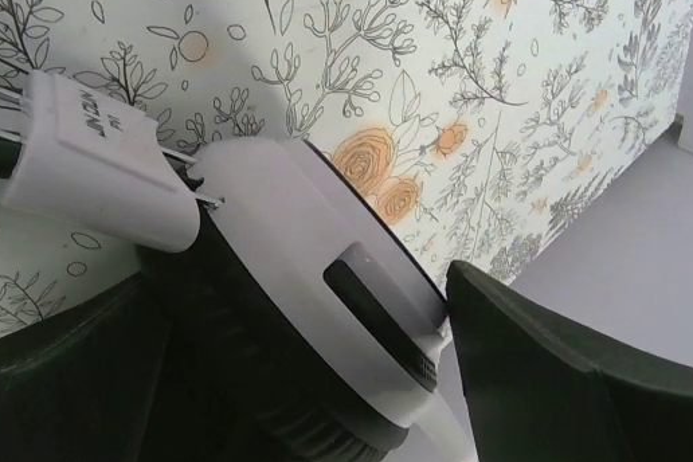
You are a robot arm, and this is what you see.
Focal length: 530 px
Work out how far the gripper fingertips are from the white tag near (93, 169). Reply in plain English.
The distance separating the white tag near (93, 169) from the fingertips is 2.8 inches.
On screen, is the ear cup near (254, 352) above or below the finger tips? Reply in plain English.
In the picture, the ear cup near (254, 352) is below the finger tips.
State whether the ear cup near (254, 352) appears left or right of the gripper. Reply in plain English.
To grasp the ear cup near (254, 352), the jaws have to slide left.
